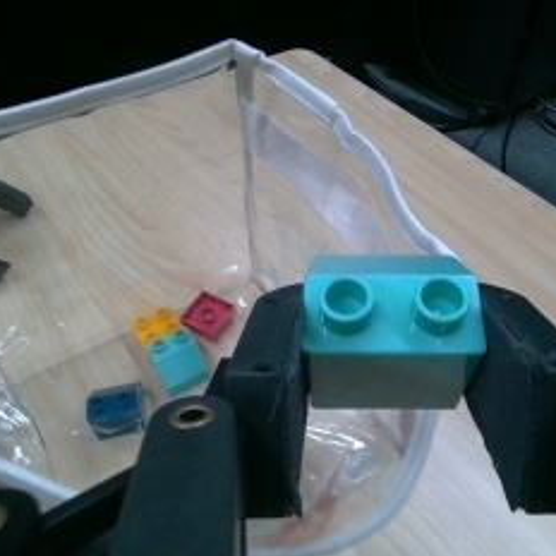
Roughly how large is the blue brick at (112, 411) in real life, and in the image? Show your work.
Actual size ≈ 3.3 cm
Edge pixels: (87, 411), (142, 411)
Size in pixels = 142 - 87 = 55 px
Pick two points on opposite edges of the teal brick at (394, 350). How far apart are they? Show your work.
Actual size ≈ 2.8 cm
Edge pixels: (394, 257), (394, 406)
Size in pixels = 406 - 257 = 149 px
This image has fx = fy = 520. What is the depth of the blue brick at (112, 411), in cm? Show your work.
Depth = focal length * actual size / size in pixels = 520 * 3.3 / 55 = 31.2 cm
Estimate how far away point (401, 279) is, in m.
0.09
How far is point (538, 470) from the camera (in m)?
0.07
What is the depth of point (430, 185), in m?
0.55
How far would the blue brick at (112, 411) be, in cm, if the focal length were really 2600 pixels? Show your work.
Depth = focal length * actual size / size in pixels = 2600 * 3.3 / 55 = 156.0 cm
